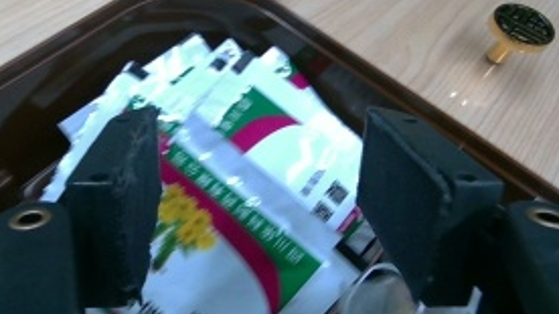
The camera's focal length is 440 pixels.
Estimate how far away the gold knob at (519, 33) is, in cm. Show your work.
Physical span ≈ 3.2 cm
Edges: (493, 33), (553, 33)
Span in pixels = 553 - 493 = 60 px
Depth = focal length * physical span / span in pixels = 440 * 3.2 / 60 = 23.5 cm
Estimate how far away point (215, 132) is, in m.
0.153
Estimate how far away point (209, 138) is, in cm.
14.9
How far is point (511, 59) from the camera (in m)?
0.257
